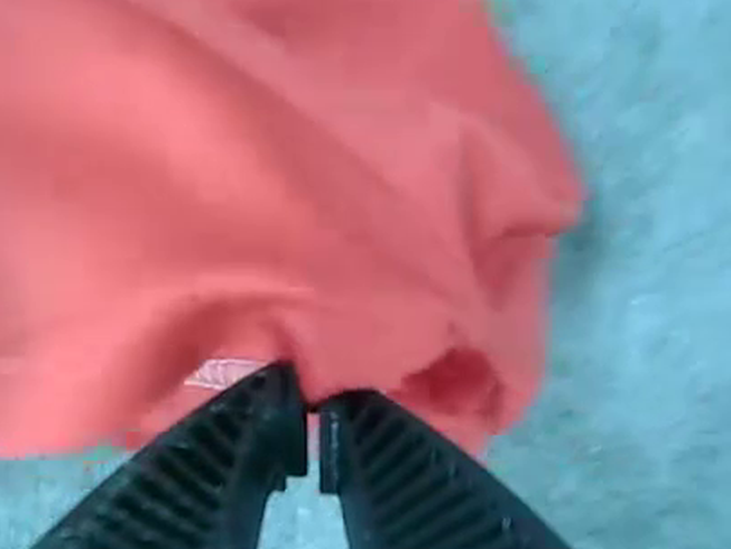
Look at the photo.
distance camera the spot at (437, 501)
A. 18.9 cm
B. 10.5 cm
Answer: B. 10.5 cm
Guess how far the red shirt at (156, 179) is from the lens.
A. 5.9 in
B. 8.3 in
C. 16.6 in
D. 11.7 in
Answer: A. 5.9 in
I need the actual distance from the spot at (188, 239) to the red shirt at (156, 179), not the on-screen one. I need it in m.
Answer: 0.012 m
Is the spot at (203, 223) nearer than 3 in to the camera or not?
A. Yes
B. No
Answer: B. No
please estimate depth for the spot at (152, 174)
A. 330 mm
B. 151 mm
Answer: B. 151 mm
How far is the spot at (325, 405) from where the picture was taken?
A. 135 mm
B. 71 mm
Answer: A. 135 mm
